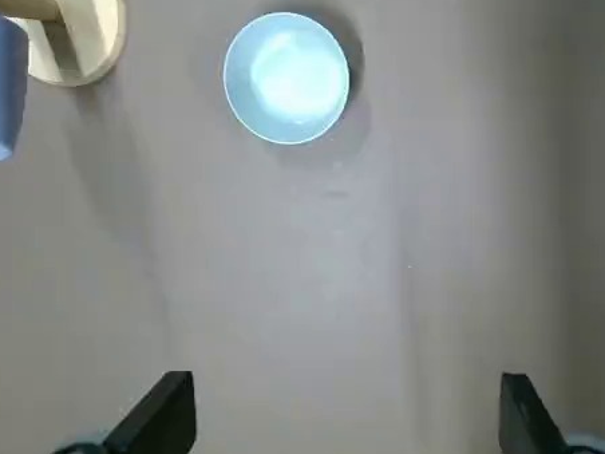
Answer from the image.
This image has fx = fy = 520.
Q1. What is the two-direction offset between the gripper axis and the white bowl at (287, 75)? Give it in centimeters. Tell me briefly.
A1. Move 8.9 centimeters left and 14.0 centimeters up.

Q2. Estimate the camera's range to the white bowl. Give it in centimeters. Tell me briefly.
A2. About 51.9 centimeters from the camera.

